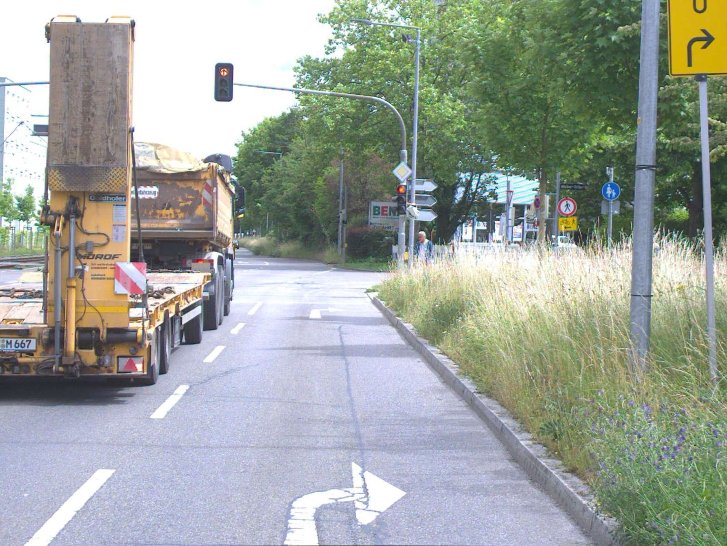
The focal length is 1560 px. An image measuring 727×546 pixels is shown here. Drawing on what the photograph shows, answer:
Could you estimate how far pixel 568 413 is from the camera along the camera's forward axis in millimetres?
9855

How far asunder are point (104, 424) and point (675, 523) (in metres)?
7.72

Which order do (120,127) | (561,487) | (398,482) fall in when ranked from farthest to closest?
(120,127) → (398,482) → (561,487)

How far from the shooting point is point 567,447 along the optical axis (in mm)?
9883

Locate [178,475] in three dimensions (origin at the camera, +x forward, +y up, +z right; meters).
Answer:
(10.22, -1.32, -1.21)

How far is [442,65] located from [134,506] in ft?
227

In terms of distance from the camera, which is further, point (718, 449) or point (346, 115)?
point (346, 115)

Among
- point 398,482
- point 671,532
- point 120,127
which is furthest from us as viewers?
point 120,127

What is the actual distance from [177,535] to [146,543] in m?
0.26

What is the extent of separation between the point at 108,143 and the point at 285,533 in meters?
6.33

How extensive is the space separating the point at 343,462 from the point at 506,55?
66.5 feet

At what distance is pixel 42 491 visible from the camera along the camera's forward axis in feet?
30.9

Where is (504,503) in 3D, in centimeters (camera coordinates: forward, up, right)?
(914, -134, 82)

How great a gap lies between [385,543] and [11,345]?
6816 mm

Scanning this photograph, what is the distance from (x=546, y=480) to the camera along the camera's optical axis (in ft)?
32.5

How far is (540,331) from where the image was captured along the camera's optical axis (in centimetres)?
1371

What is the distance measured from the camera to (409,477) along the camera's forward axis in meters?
10.2

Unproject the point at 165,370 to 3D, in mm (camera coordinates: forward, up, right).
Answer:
(15756, -982, -2010)

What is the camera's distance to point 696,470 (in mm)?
6627

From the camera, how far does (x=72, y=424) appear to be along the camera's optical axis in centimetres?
1316

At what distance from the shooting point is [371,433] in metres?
12.5

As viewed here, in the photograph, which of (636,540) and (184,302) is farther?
(184,302)
